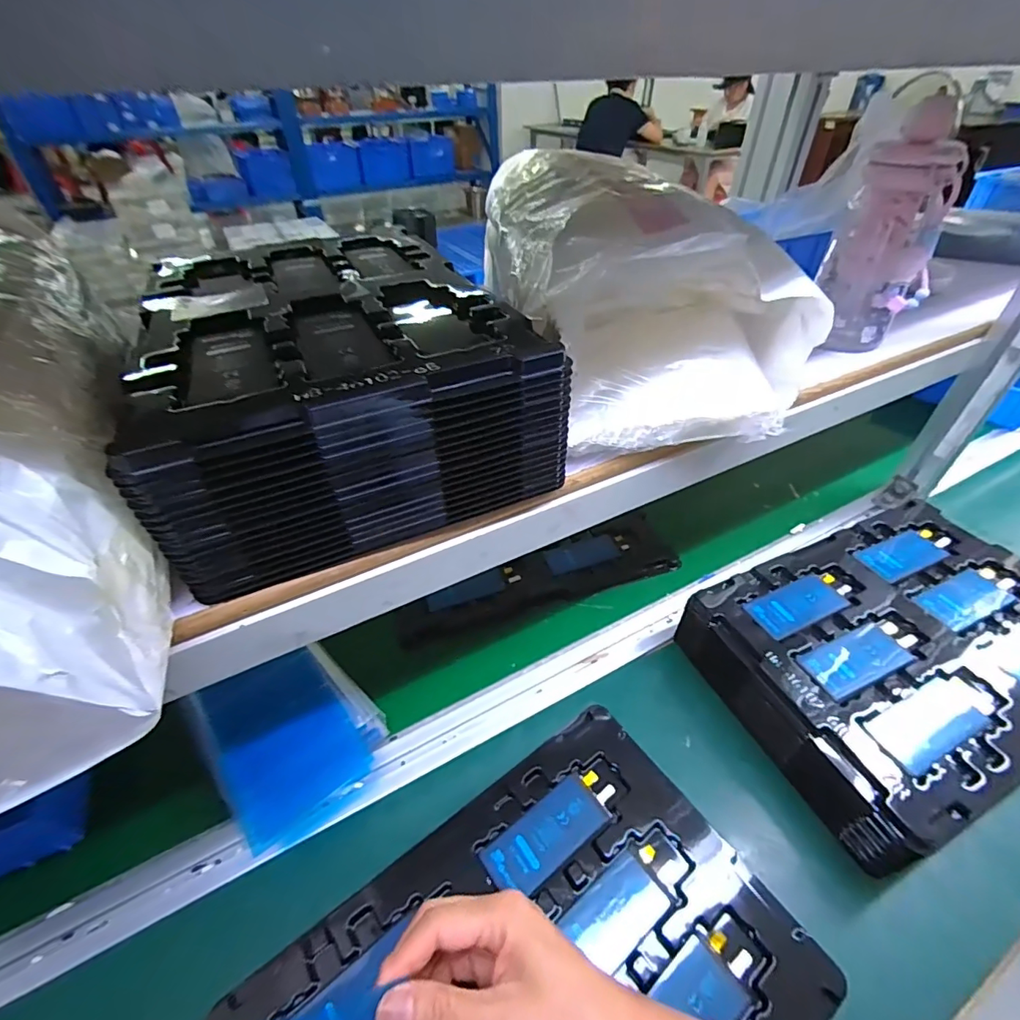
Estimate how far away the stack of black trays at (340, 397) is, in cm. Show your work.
Edges: (107, 449), (568, 446)
Real size ≈ 34.3 cm
Size in pixels = √((568 − 107)² + (449 − 446)²) = 461 px
Focal length ≈ 490 px
Depth = focal length × real size / size in pixels = 490 × 34.3 / 461 = 36.5 cm
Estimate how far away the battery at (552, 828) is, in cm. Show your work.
Edges: (494, 883), (596, 796)
Real size ≈ 10.3 cm
Size in pixels = √((596 − 494)² + (883 − 796)²) = 134 px
Depth = focal length × real size / size in pixels = 490 × 10.3 / 134 = 37.7 cm
